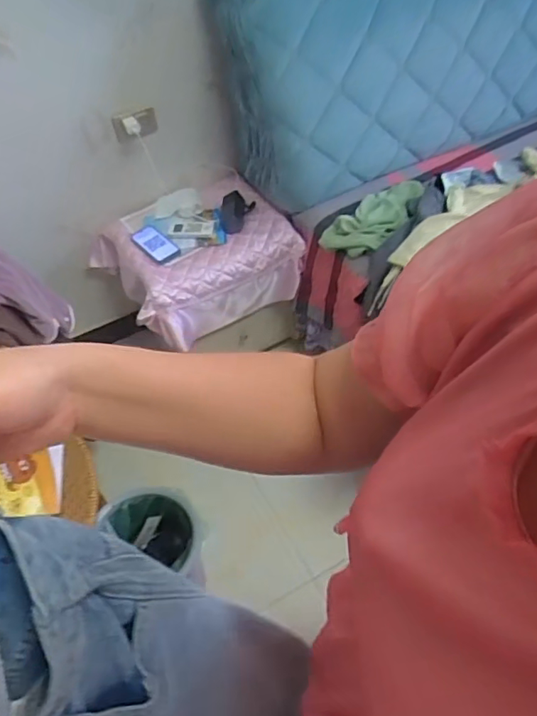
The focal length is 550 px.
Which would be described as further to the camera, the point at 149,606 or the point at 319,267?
the point at 319,267

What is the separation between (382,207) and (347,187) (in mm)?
134

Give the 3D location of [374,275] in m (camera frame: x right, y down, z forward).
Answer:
(0.254, -0.198, 1.327)

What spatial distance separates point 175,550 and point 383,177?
1.106m

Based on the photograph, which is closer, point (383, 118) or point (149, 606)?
point (149, 606)

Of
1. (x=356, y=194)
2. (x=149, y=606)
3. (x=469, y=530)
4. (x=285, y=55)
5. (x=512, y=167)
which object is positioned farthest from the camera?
(x=356, y=194)

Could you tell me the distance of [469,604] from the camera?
24.4 cm

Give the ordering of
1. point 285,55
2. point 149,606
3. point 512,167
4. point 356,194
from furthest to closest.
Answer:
point 356,194
point 512,167
point 285,55
point 149,606

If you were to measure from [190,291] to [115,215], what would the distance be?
0.386 m

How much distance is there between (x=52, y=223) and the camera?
1568 millimetres

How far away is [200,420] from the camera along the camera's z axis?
379mm

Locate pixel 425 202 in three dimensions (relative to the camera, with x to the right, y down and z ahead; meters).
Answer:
(0.384, -0.381, 1.359)

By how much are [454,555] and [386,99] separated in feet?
4.524

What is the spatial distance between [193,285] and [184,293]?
35 millimetres

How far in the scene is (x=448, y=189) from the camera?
1.314 meters

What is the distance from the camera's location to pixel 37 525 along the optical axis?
332 millimetres

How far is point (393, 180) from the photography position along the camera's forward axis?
154.1 cm

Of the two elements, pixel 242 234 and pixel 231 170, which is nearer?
pixel 242 234

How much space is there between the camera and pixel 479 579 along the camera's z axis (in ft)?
0.795

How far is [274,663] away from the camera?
64.9 cm

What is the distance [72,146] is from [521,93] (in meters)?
1.256

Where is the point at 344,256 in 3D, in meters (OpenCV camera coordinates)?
(0.190, -0.257, 1.395)

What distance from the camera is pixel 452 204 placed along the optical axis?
1.281 metres
